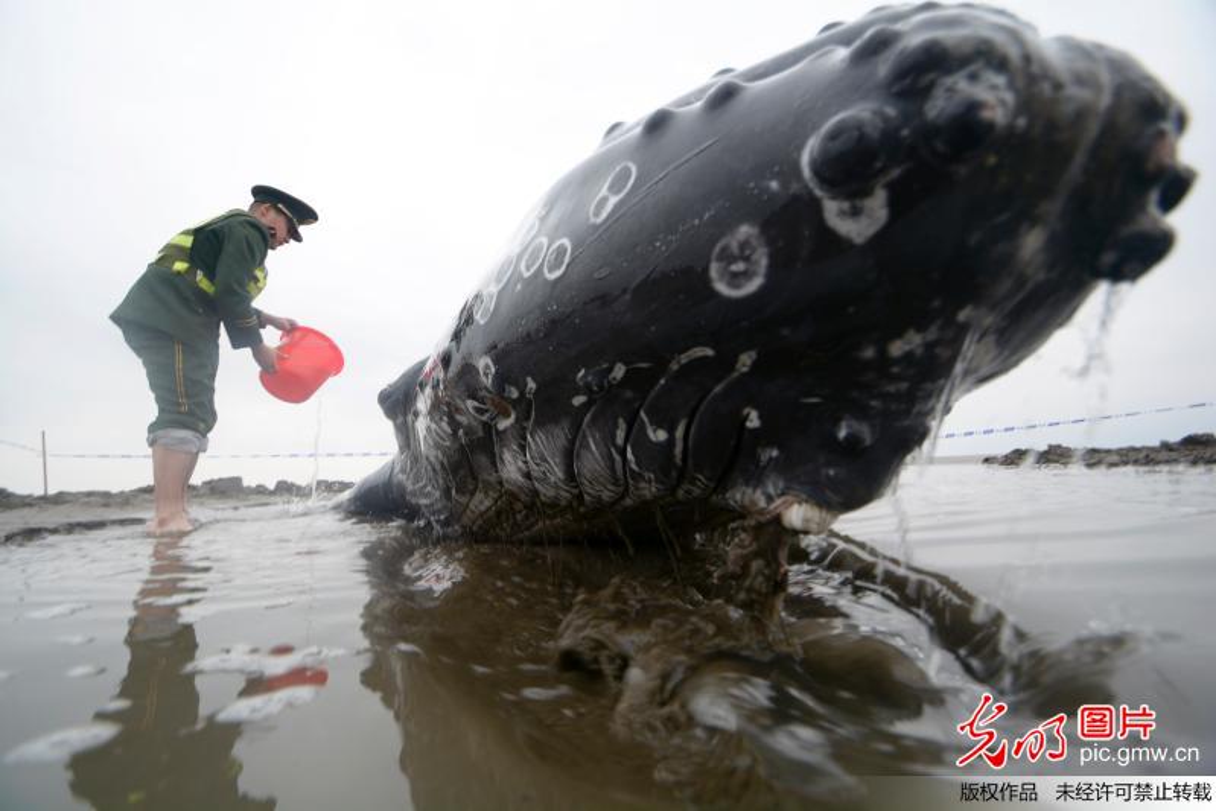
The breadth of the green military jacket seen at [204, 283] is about 0.55 metres.
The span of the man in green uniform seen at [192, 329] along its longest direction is 1.54 metres.
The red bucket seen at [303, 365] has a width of 0.35 metres.
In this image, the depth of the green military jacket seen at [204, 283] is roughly 3.01 metres.
